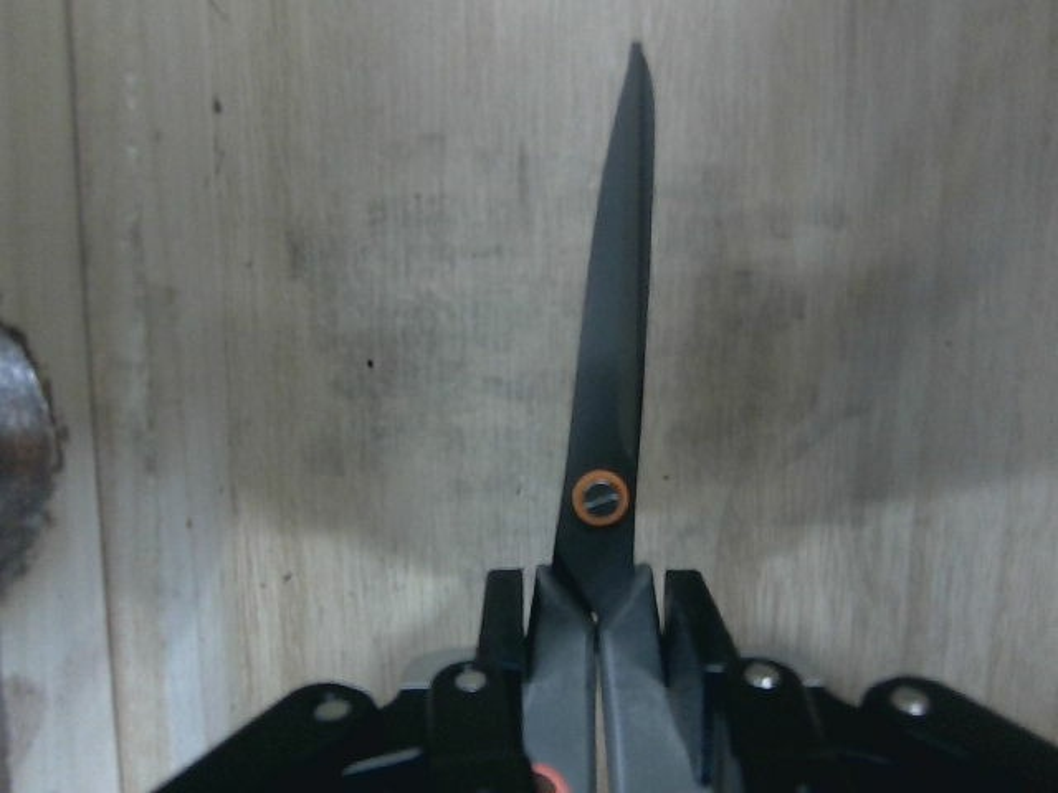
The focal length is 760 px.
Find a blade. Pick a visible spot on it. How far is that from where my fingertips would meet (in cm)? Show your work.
Where the fingertips would meet: at (592, 673), depth ≈ 16.0 cm
Blade: at (592, 557), depth ≈ 14.1 cm
Ahead = object depth − fingertip depth = 14.1 − 16.0 = -1.9 cm
Right of the fingertips ≈ -0.1 cm
Down from the fingertips ≈ -2.9 cm
Distance = √(ahead² + right² + down²) = √((-1.9)² + (-0.1)² + (-2.9)²) = 3.5 cm
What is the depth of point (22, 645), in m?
0.119
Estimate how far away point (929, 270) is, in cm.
17.0
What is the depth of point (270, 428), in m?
0.164
